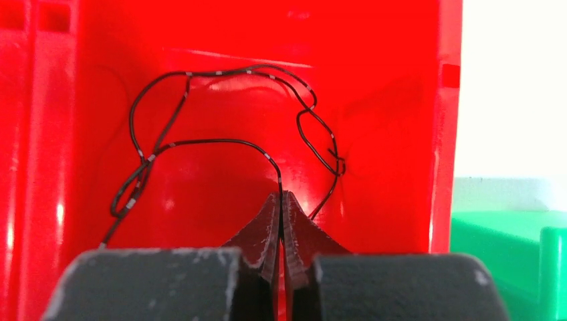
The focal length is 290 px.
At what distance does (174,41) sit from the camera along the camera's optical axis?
0.472ft

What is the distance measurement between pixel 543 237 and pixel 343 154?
90mm

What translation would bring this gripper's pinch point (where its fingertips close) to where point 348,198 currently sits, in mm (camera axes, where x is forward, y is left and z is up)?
(9, -36, -2)

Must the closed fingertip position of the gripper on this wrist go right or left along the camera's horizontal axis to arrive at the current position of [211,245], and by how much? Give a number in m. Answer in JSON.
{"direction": "left", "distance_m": 0.038}

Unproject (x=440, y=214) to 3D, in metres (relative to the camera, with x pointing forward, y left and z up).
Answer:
(0.097, -0.053, -0.017)

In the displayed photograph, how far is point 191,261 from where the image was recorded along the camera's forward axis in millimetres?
33

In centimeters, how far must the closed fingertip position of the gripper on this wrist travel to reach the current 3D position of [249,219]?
2.4

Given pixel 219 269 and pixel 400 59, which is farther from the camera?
pixel 400 59

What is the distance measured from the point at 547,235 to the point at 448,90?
0.216 feet

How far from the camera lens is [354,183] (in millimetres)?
151

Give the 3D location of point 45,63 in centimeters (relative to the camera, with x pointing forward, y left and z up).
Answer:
(8.3, 6.9, 2.9)

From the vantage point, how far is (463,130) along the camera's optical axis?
0.19 m

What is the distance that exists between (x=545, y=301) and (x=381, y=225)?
61mm

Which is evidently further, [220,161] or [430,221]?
[220,161]

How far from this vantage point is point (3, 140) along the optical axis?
7.9cm

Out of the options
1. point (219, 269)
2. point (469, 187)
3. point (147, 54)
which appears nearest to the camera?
point (219, 269)

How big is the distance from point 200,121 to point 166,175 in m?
0.03

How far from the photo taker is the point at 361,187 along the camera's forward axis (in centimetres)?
14.3

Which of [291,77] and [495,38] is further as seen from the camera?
[495,38]

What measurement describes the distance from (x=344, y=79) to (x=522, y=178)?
15.0cm

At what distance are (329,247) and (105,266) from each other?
0.06 meters

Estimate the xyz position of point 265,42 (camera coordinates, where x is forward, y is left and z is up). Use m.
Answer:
(0.147, 0.010, 0.062)

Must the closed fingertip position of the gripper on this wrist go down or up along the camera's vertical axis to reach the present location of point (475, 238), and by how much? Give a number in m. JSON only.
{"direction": "down", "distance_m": 0.019}

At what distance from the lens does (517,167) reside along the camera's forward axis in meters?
0.20

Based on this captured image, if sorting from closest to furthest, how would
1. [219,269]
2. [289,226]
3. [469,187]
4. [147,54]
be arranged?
[219,269] → [289,226] → [147,54] → [469,187]

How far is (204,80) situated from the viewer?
6.04 inches

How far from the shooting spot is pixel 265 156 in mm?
161
